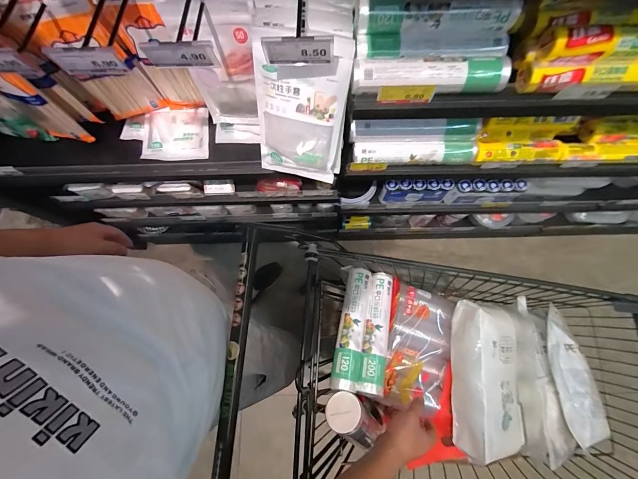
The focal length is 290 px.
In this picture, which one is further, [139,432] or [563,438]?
[563,438]

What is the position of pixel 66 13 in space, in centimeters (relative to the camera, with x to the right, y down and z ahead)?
(-45.4, -40.6, 51.9)

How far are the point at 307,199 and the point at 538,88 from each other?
0.598 m

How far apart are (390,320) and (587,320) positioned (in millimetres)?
534

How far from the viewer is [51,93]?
0.636m

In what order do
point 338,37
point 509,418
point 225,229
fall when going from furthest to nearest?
point 225,229 → point 509,418 → point 338,37

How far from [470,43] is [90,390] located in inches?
26.69

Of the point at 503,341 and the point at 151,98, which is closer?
the point at 503,341

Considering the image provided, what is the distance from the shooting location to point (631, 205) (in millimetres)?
1019

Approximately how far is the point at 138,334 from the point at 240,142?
1.926 feet

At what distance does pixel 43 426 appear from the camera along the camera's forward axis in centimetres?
17.6

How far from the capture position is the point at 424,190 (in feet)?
3.028

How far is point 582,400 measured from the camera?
24.24 inches

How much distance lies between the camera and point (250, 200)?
35.75 inches

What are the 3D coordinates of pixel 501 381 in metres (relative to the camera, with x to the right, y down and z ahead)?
(0.352, 0.275, 0.559)

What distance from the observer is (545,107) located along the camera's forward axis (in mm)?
530

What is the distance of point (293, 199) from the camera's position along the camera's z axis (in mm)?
905

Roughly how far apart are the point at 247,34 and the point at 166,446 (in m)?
0.613

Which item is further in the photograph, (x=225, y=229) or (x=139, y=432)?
(x=225, y=229)

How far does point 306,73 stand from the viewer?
474mm

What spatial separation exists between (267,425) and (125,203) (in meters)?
1.079

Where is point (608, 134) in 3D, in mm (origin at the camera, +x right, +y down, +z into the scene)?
(700, -254, 700)

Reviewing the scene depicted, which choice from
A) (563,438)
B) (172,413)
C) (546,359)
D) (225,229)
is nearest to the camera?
(172,413)
